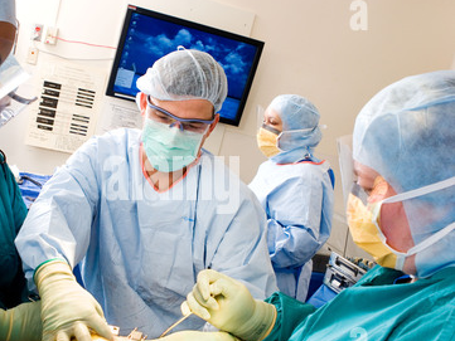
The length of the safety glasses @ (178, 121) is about fifteen centimetres.
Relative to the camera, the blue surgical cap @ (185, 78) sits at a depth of one hundred fifty-three centimetres.
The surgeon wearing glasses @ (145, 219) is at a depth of one hundred fifty-three centimetres.
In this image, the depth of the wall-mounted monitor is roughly two hundred ninety-eight centimetres.
